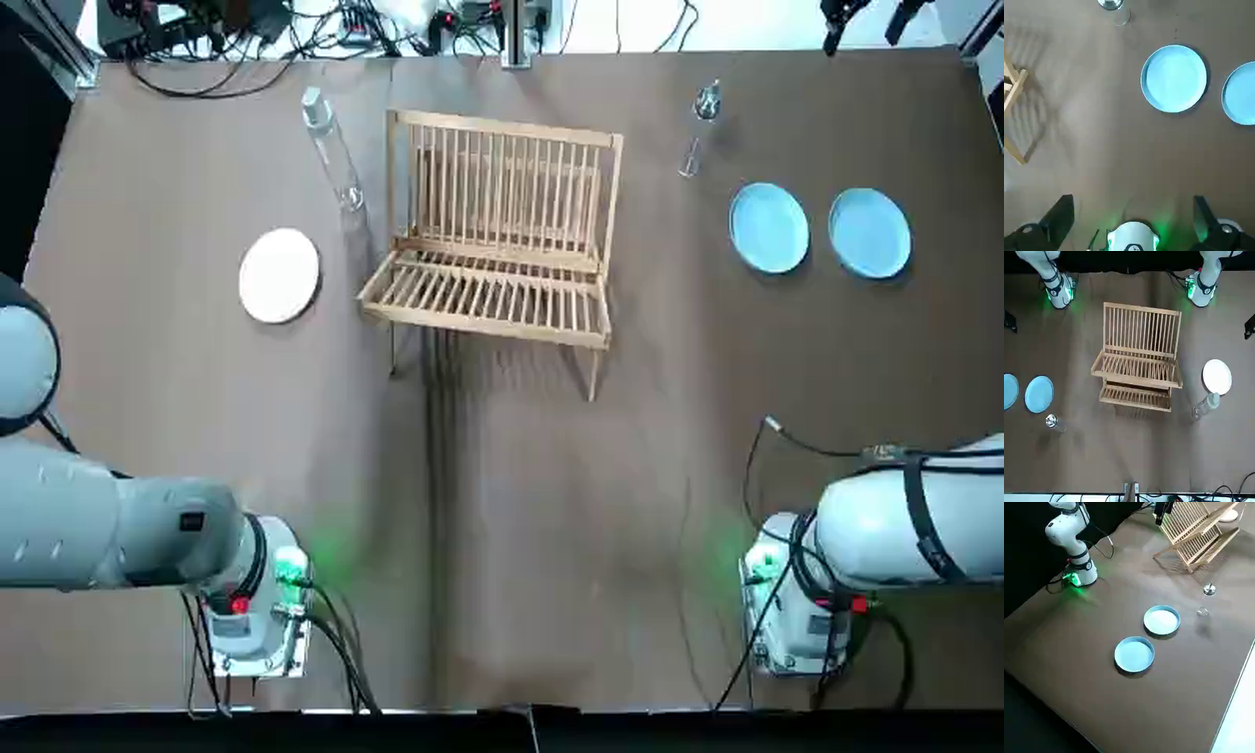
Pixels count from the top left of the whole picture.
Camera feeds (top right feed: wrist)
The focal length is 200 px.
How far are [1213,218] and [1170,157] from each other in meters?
0.553

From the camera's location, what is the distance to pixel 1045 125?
64.0cm

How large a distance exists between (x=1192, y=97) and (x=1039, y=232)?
21.97 inches

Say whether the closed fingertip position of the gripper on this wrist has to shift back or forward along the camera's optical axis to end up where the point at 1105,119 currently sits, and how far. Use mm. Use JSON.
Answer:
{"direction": "forward", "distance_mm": 469}

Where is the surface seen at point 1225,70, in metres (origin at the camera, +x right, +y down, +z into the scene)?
(0.277, -0.158, 0.563)

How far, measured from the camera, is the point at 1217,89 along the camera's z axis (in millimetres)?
579

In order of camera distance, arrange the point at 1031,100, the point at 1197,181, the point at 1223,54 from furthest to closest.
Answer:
the point at 1197,181 → the point at 1031,100 → the point at 1223,54

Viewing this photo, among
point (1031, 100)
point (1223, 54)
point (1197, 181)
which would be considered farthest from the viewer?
point (1197, 181)

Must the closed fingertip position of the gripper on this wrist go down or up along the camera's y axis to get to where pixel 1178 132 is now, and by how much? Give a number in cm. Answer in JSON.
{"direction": "up", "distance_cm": 3.3}

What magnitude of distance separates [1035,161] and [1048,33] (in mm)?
392

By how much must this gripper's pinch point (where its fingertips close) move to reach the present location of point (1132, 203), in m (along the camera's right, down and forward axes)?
(0.008, 0.214, 0.545)

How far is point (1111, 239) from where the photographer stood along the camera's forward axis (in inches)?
28.01

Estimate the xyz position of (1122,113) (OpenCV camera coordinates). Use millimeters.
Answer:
(-22, -35, 616)

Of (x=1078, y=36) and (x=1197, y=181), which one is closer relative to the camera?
(x=1078, y=36)

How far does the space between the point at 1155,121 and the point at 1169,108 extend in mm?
58

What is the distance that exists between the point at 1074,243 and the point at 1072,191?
22.5cm

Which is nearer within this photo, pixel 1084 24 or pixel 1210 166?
pixel 1084 24

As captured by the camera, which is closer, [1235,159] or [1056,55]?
[1056,55]

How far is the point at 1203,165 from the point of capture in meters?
0.649

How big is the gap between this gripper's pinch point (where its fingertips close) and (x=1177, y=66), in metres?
0.487

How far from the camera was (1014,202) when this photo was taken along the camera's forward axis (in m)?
0.722

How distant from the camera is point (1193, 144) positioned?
63.1 cm

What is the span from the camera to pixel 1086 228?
2.432 feet

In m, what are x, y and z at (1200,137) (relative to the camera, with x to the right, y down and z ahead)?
(0.224, 0.037, 0.623)

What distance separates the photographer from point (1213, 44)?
0.546 meters

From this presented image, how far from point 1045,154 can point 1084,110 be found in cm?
19.9

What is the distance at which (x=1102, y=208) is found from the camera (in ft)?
2.341
